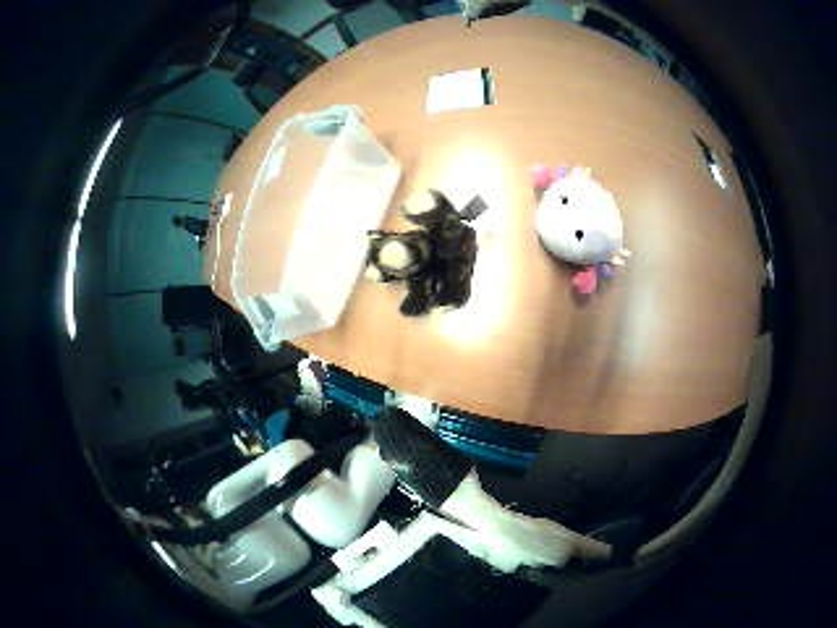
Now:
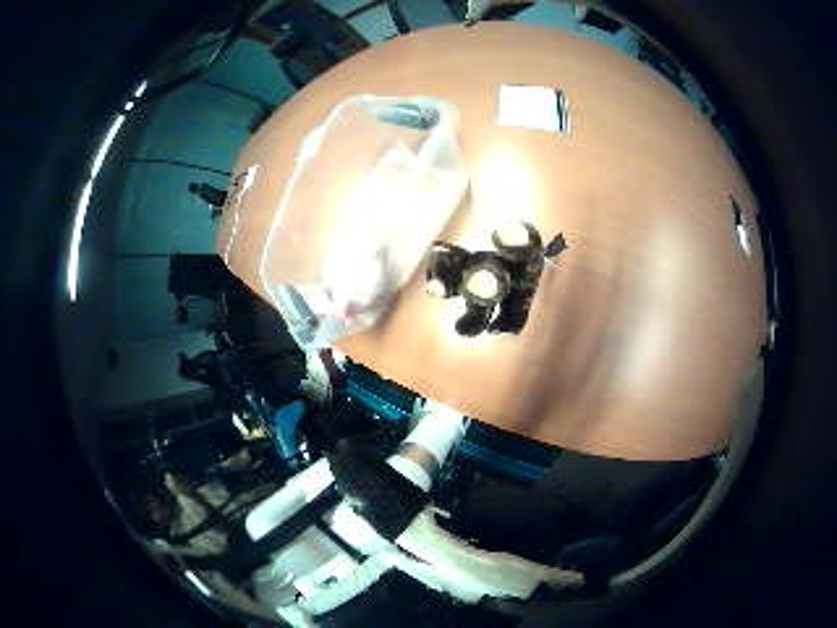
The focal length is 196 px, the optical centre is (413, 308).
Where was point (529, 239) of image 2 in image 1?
[435, 203]
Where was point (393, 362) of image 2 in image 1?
[358, 357]
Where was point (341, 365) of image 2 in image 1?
[327, 374]
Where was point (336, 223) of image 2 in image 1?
[295, 234]
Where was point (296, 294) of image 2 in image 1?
[262, 302]
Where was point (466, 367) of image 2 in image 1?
[423, 350]
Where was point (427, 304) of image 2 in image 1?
[377, 294]
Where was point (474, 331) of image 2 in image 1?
[416, 310]
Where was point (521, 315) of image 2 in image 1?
[460, 286]
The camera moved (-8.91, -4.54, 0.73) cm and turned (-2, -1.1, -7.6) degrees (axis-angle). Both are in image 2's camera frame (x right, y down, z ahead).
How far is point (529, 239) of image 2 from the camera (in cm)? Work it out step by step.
In image 1: (435, 203)
Lens distortion: too large to triangulate
Depth ~ 20.2 cm
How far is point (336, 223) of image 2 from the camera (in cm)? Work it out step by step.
In image 1: (295, 234)
Lens distortion: too large to triangulate
Depth ~ 47.2 cm
